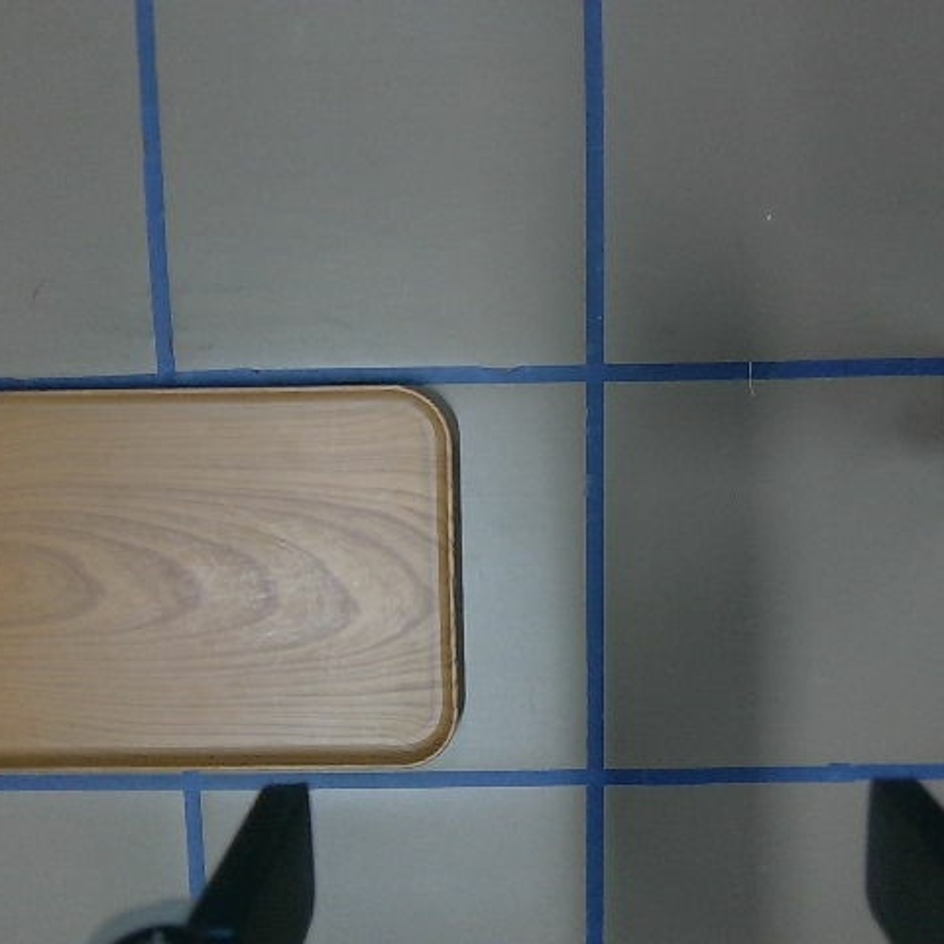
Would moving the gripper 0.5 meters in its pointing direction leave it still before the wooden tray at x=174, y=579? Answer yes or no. no
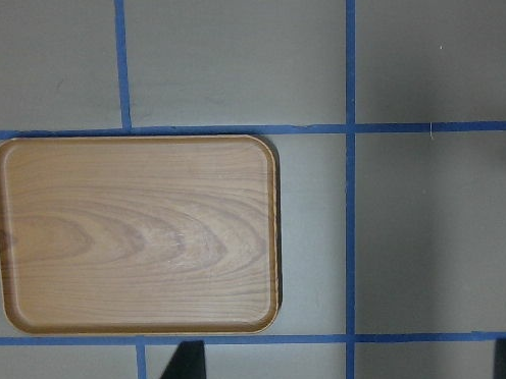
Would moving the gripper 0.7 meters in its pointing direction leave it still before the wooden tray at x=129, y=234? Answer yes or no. no
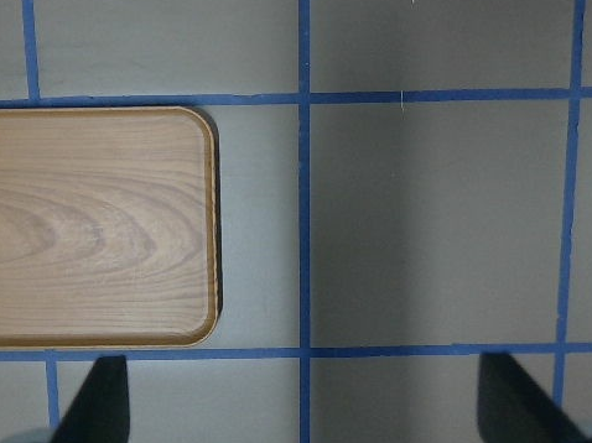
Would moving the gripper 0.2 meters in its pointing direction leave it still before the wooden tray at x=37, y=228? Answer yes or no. yes
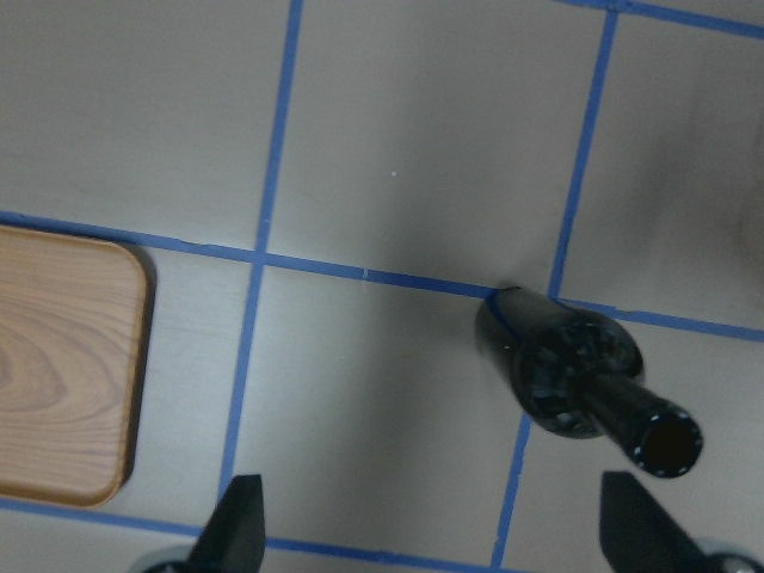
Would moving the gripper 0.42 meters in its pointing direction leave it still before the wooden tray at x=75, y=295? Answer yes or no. no
